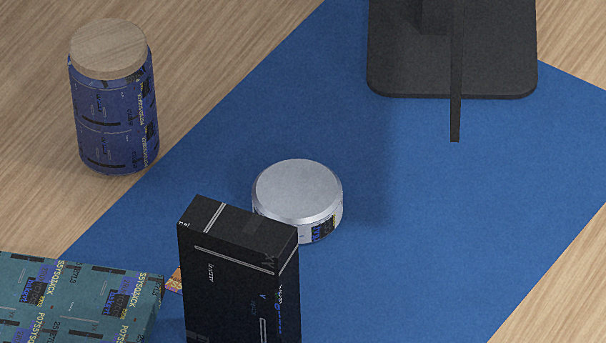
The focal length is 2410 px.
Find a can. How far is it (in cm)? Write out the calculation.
Position in the image: (300, 197)
Edge pixels: (263, 170), (338, 223)
Span in pixels = √((338 − 263)² + (223 − 170)²) = 92 px
Real span ≈ 8.8 cm
Depth = focal length × real span / span in pixels = 2410 × 8.8 / 92 = 230.5 cm
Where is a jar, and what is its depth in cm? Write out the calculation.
Position in the image: (113, 97)
Edge pixels: (104, 18), (124, 175)
Span in pixels = √((124 − 104)² + (175 − 18)²) = 158 px
Real span ≈ 15.5 cm
Depth = focal length × real span / span in pixels = 2410 × 15.5 / 158 = 236.4 cm
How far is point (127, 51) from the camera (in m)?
2.223
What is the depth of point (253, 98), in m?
2.381
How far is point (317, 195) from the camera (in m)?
2.239
